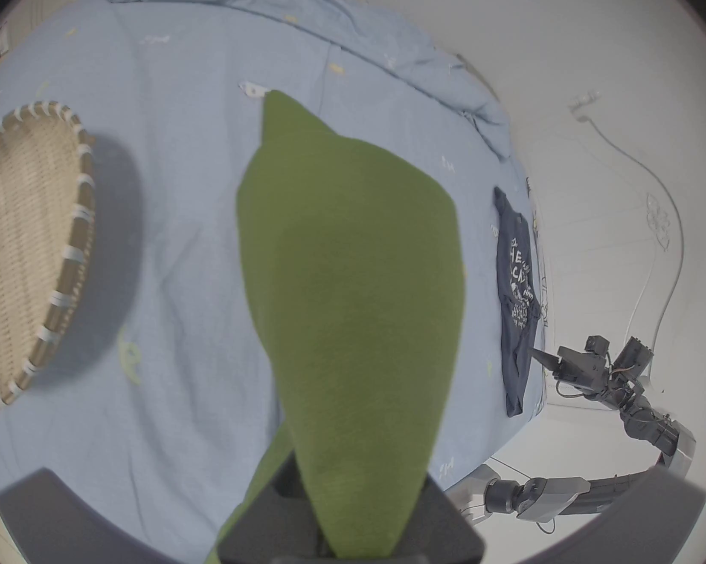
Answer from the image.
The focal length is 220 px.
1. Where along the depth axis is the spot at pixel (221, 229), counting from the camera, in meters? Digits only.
0.197
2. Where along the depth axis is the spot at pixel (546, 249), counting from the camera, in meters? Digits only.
0.766
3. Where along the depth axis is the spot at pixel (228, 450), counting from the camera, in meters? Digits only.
0.164
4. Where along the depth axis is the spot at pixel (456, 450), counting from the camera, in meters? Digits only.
0.340
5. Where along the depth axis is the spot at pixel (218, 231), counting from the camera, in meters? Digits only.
0.195
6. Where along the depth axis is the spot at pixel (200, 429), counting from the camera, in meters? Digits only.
0.155
